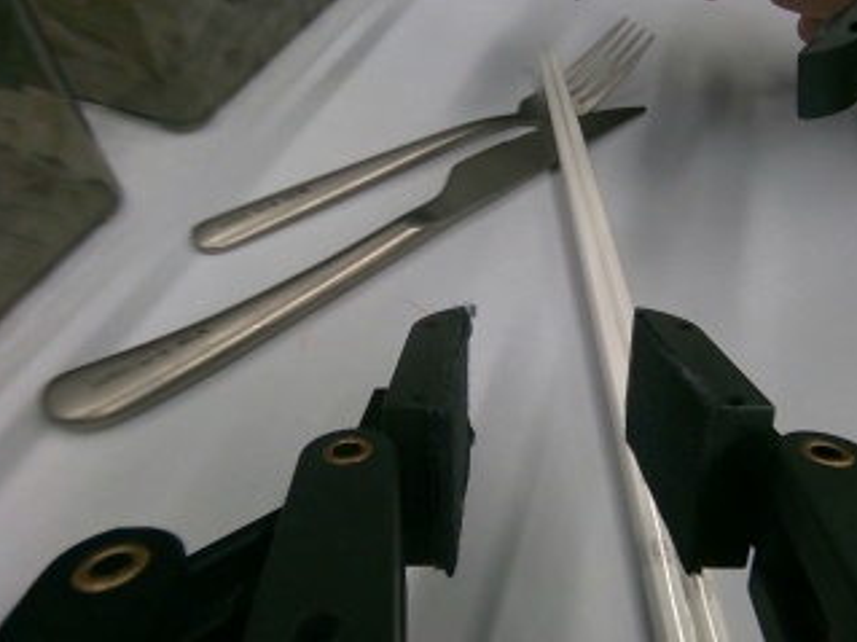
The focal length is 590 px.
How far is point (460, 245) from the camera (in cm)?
19.0
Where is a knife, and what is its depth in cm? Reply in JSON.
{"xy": [116, 385], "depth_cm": 14.2}
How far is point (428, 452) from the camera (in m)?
0.074
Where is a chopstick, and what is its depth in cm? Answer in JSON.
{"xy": [678, 594], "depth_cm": 13.5}
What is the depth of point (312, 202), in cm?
19.2
